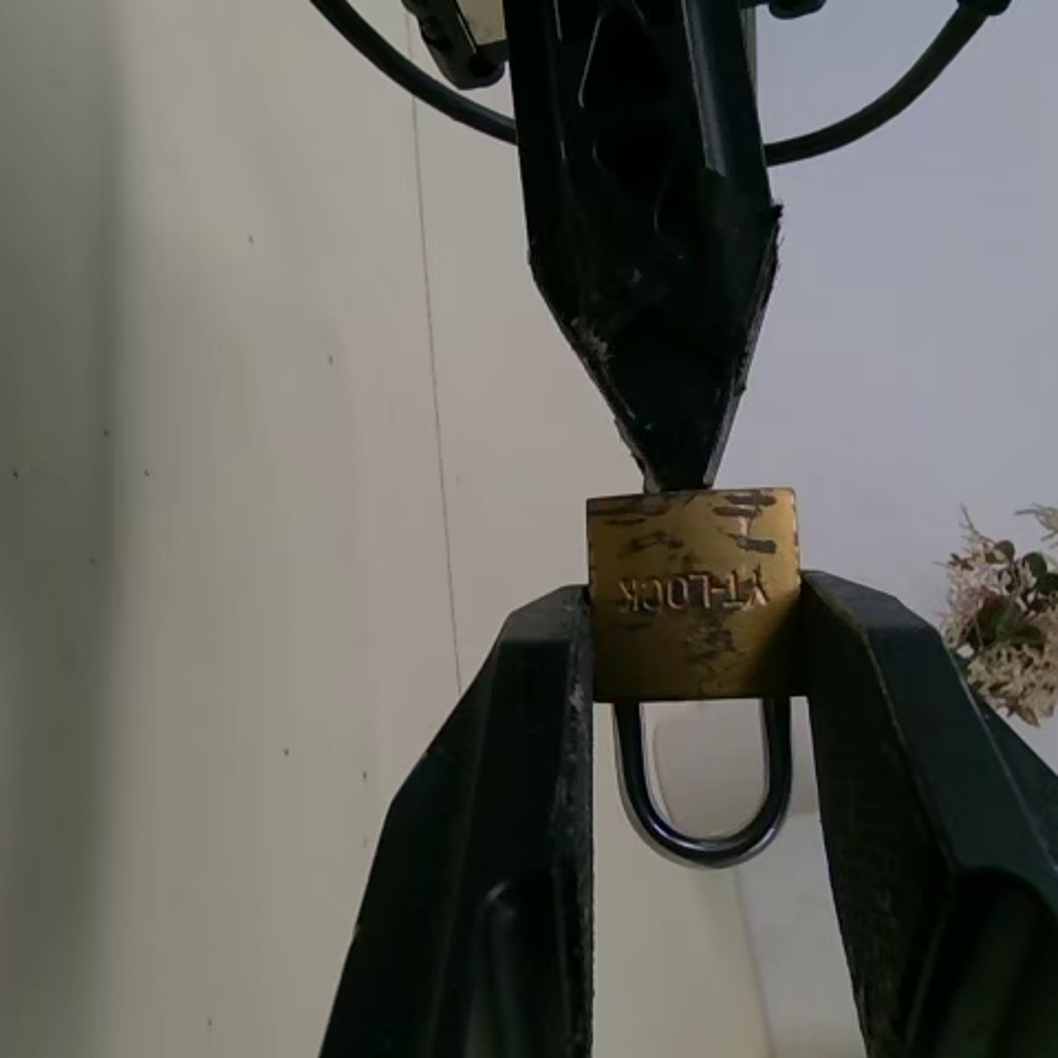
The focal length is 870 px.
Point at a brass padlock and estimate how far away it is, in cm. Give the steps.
Position in the image: (693, 591)
Edges: (691, 493), (699, 700)
Size in pixels = √((699 - 691)² + (700 - 493)²) = 207 px
True size ≈ 2.3 cm
Distance = focal length × true size / size in pixels = 870 × 2.3 / 207 = 9.7 cm
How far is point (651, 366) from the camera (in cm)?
9.9
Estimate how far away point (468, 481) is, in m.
0.364
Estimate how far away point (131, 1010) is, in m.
0.159
